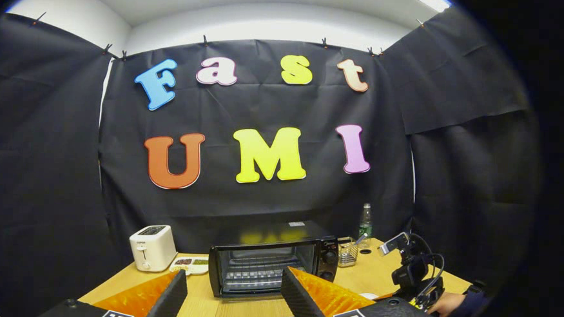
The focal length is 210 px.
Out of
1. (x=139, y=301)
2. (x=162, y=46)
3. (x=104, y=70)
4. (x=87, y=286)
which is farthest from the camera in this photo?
(x=162, y=46)

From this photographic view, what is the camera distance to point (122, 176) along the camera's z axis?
759mm

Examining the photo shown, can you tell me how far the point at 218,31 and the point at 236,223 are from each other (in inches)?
54.45

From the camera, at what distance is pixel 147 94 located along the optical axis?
905 mm

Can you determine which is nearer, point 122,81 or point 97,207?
point 97,207

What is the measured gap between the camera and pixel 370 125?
1.083 metres

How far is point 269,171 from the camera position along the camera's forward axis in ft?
3.114

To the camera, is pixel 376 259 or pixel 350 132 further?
pixel 350 132

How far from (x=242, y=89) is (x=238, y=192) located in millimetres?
614

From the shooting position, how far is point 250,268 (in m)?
0.531

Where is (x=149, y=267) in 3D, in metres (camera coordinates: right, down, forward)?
(-0.419, 0.403, 0.481)

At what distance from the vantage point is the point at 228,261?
1.743ft

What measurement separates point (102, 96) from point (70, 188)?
0.599 meters

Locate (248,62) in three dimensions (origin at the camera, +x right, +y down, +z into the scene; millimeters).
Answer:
(-160, -641, 1079)

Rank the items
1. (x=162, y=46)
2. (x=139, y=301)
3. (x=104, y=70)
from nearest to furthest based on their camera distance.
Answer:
(x=139, y=301)
(x=104, y=70)
(x=162, y=46)

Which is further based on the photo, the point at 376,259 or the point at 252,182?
the point at 252,182

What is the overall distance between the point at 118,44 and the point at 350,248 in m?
1.897

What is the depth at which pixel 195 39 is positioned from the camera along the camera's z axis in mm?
1073

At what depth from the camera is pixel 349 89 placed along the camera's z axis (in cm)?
113.8

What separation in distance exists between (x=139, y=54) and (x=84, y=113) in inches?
23.51

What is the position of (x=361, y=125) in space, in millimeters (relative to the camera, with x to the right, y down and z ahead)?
(450, -211, 1078)

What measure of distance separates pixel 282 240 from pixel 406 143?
98.2cm

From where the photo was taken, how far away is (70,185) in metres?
0.510
